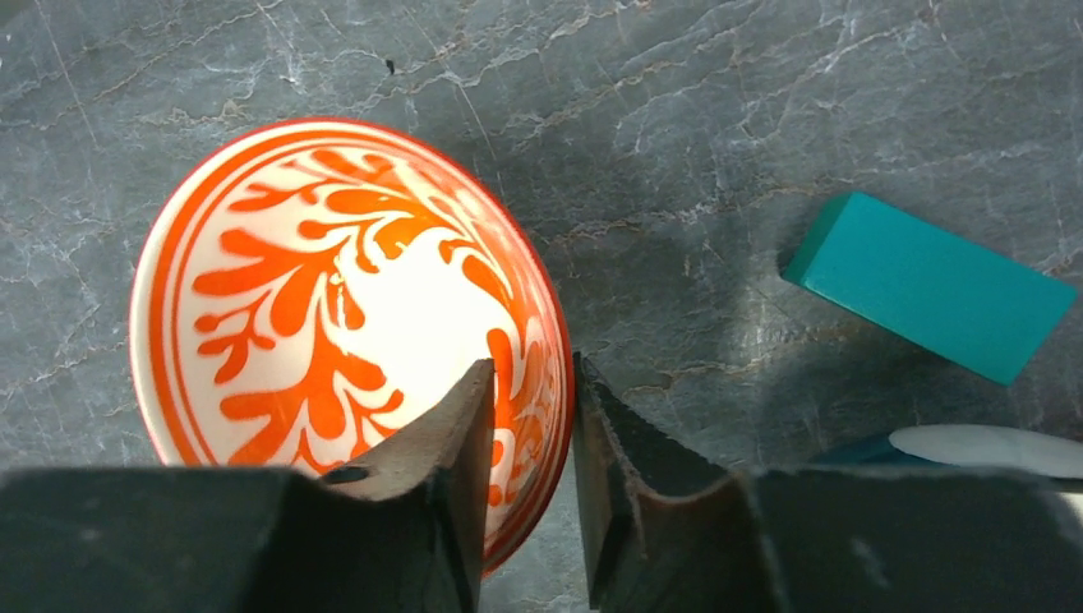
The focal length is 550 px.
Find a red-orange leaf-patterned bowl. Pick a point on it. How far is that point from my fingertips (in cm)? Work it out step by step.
Where the fingertips would meet: pixel (532, 370), depth ≈ 15.0 cm
Red-orange leaf-patterned bowl: pixel (332, 281), depth ≈ 16.1 cm
Forward = object depth − fingertip depth = 16.1 − 15.0 = 1.1 cm
Right of the fingertips ≈ -5.9 cm
Down from the fingertips ≈ -2.5 cm
Distance = √(forward² + right² + down²) = √(1.1² + (-5.9)² + (-2.5)²) = 6.5 cm
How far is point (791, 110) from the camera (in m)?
0.147
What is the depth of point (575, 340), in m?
0.171
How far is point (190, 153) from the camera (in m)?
0.200
